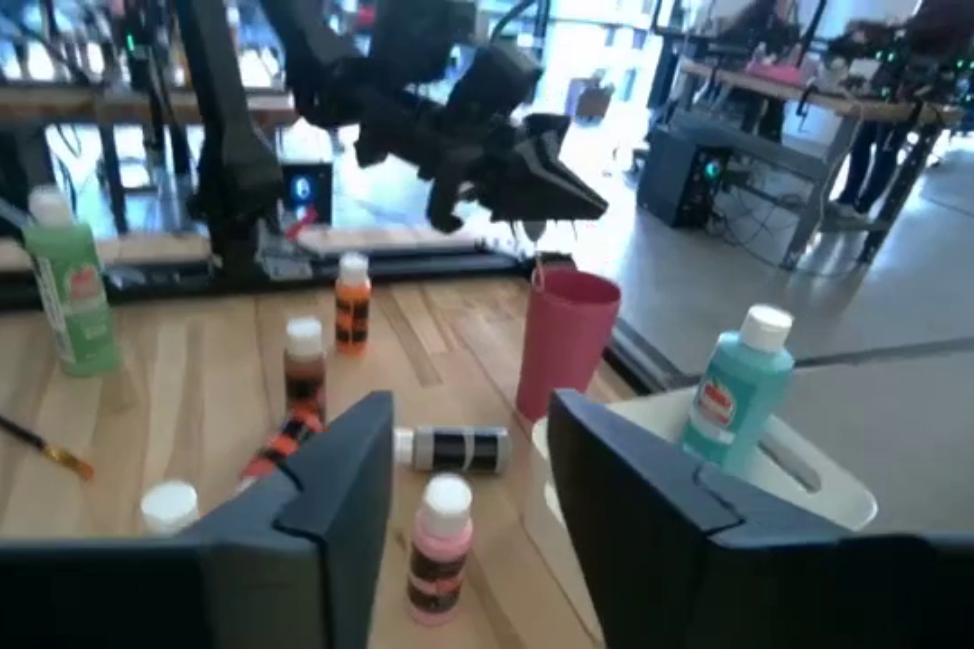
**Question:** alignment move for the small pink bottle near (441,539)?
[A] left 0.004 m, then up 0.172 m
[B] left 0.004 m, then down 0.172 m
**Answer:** B

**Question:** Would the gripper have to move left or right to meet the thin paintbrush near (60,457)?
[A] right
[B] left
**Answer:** B

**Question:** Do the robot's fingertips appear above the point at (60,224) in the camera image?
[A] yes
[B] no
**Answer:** B

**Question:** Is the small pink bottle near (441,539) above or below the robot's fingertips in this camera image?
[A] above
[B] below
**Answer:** B

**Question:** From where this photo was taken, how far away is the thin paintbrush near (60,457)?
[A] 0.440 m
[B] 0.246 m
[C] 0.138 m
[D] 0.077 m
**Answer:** A

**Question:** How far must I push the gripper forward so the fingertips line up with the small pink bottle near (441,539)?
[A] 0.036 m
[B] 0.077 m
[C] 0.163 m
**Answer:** C

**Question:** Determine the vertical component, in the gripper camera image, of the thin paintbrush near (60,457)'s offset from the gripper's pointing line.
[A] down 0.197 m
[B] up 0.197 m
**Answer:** A

